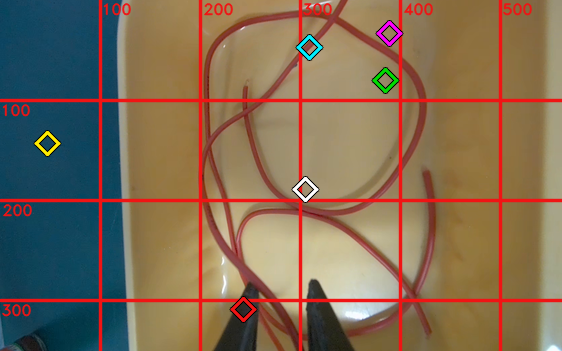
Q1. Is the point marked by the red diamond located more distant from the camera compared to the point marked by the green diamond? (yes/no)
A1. no

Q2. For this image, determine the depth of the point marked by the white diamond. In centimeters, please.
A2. About 14.7 cm.

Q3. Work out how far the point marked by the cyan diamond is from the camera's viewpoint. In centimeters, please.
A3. Roughly 13.8 cm.

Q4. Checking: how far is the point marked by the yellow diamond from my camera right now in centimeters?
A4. The camera is 25.1 cm from the point marked by the yellow diamond.

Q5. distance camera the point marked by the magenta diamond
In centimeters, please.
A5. 12.2 cm or so.

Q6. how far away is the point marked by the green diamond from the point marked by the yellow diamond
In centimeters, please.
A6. 34.5 cm

